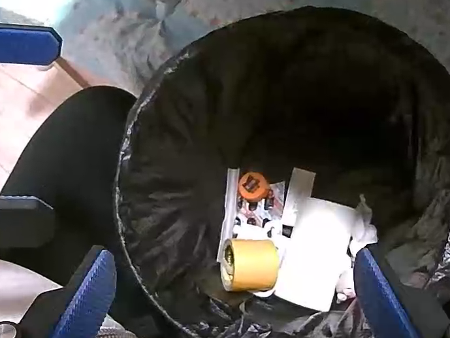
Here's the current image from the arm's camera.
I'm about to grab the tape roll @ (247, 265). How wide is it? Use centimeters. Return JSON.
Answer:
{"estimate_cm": 4.7}
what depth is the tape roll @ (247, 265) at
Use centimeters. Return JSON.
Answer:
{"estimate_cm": 31.3}
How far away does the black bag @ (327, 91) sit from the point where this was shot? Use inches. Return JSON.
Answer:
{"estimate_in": 11.8}
